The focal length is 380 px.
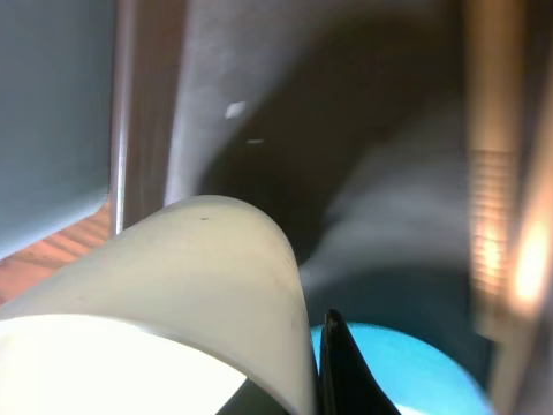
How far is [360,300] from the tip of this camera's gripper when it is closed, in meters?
0.062

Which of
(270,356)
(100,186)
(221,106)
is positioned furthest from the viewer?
(100,186)

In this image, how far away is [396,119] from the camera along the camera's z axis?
0.117 metres

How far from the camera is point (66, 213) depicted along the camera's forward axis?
148 millimetres

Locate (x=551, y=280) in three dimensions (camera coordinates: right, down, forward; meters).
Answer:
(0.097, 0.026, 0.123)

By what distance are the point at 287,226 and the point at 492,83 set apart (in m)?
0.085

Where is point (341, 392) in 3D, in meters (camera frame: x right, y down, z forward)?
(0.011, 0.031, 0.061)

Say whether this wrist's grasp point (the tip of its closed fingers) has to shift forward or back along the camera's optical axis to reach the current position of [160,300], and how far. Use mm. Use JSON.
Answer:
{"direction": "back", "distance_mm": 20}

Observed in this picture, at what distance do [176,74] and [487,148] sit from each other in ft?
0.351

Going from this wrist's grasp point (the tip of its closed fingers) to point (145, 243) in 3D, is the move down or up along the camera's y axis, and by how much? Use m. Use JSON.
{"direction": "up", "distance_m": 0.025}

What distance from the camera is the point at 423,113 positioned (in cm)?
11.4

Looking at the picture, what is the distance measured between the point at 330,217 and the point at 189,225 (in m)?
0.053

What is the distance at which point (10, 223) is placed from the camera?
0.127 metres

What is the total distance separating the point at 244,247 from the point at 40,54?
0.080 metres

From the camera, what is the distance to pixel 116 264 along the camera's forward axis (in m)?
0.087

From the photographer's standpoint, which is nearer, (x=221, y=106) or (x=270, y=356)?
(x=270, y=356)

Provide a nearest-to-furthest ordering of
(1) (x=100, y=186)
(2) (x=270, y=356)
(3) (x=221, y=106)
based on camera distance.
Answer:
1. (2) (x=270, y=356)
2. (3) (x=221, y=106)
3. (1) (x=100, y=186)

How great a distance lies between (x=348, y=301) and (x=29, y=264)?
169 mm

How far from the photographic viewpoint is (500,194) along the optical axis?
116 millimetres

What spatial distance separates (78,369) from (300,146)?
94 mm

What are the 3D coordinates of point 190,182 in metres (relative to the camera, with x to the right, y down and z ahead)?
(-0.034, -0.010, 0.151)

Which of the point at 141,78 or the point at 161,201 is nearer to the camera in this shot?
the point at 141,78

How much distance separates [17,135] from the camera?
115 millimetres

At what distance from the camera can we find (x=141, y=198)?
0.160 m

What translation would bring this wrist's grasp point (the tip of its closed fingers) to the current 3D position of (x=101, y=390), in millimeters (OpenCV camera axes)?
(-57, 18, 16)

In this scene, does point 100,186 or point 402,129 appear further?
point 100,186

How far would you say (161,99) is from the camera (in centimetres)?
13.8
